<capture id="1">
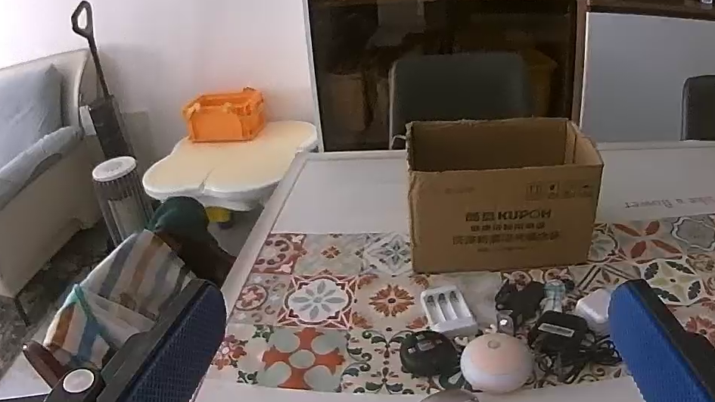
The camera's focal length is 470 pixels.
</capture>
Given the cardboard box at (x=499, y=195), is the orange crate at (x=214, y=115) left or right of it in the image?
left
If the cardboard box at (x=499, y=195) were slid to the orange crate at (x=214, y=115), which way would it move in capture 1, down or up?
up
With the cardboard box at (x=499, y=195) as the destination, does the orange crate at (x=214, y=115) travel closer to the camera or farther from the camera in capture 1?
closer
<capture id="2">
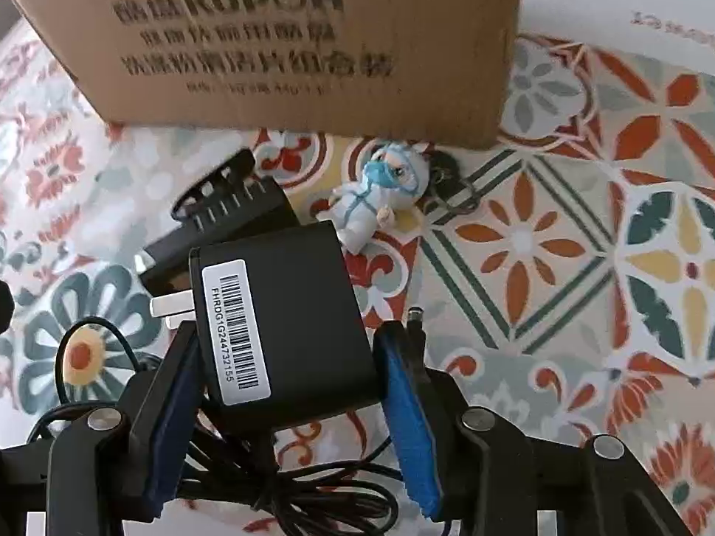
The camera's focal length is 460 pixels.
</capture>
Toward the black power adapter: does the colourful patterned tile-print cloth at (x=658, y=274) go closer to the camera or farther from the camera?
closer
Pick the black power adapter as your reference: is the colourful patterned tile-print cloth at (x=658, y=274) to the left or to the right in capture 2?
right
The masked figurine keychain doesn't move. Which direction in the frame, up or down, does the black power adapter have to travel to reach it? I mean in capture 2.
up
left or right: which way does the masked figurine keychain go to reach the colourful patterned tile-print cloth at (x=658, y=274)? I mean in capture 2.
right
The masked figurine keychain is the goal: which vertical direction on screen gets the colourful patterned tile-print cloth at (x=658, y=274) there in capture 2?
up
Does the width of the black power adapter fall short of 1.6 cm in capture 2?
no
